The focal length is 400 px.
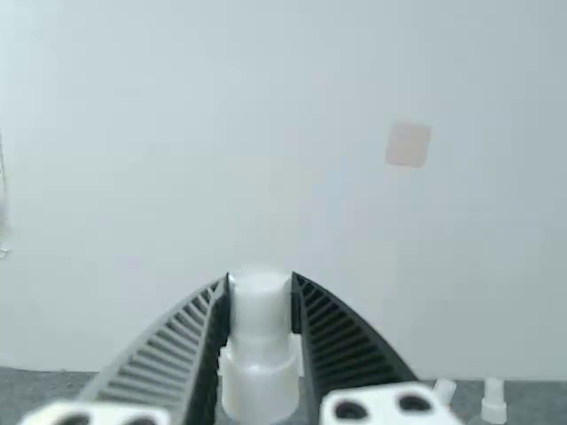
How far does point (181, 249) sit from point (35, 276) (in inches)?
8.28

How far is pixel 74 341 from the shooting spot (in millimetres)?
601

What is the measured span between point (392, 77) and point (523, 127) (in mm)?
212

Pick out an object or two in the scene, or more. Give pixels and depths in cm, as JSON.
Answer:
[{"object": "pale wall", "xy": [265, 133], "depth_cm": 56.4}]

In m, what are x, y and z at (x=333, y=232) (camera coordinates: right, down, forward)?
(0.076, 0.027, 0.601)

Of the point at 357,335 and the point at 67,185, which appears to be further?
the point at 67,185

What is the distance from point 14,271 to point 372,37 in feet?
1.976

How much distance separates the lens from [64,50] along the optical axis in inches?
20.64

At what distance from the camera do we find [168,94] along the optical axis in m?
0.544

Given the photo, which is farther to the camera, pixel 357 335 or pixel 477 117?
pixel 477 117

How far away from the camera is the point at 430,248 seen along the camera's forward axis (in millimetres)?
619

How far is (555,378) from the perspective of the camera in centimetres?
68.8

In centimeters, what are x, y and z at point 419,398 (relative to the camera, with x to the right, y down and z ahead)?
(2.6, 3.5, 7.5)

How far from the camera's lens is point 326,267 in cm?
61.2

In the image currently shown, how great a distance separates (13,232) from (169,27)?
1.174 ft

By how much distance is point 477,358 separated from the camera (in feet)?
2.186

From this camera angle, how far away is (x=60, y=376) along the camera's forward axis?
60.3 cm

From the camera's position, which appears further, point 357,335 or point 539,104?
point 539,104
